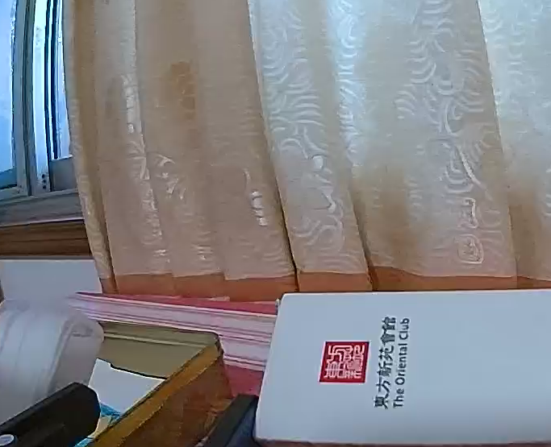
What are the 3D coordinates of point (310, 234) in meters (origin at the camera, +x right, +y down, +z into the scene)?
(0.038, 0.012, 0.533)

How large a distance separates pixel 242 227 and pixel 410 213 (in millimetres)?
195

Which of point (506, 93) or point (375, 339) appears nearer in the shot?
point (375, 339)

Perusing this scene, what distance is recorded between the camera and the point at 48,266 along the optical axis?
0.871 meters

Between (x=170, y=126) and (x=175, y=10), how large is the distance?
5.68 inches

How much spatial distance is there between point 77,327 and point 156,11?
0.501 m

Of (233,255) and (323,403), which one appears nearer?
(323,403)

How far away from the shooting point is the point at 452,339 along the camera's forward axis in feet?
0.341

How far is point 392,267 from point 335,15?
288 mm

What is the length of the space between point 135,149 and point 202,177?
105 mm

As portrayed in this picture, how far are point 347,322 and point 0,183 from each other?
112.5 cm

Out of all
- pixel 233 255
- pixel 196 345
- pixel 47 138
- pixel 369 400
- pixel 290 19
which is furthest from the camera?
pixel 47 138

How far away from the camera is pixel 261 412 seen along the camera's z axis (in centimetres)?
10.8

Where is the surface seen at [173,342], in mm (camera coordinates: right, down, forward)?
(-85, 91, 384)

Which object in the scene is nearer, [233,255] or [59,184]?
[233,255]

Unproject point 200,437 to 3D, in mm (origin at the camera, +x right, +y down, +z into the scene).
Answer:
(-58, 141, 314)

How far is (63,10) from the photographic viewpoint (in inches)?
25.36

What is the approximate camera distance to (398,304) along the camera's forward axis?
116mm

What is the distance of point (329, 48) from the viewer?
0.509 m

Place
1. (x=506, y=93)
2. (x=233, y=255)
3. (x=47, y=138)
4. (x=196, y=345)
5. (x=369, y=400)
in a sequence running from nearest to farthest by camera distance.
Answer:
(x=369, y=400) → (x=196, y=345) → (x=506, y=93) → (x=233, y=255) → (x=47, y=138)

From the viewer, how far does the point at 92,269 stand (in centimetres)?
80.8

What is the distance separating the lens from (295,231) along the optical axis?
543mm

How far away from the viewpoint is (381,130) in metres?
0.497
